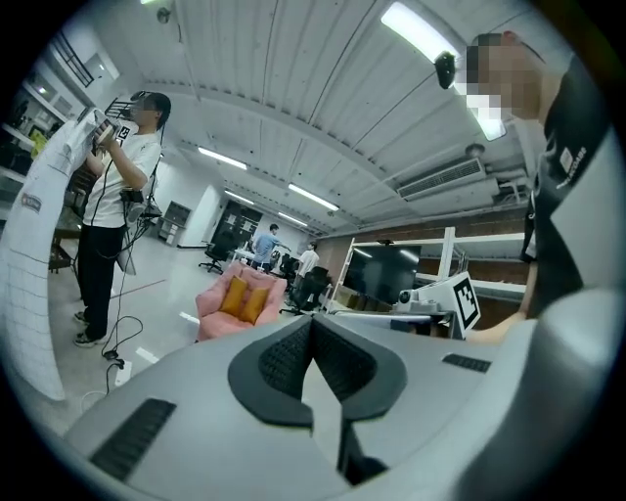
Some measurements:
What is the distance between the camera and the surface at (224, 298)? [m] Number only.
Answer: 1.1
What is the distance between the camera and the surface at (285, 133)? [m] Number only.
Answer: 2.0
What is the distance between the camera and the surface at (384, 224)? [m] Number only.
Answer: 3.2
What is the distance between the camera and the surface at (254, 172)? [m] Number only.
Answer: 3.3
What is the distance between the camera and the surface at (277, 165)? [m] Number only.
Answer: 3.0
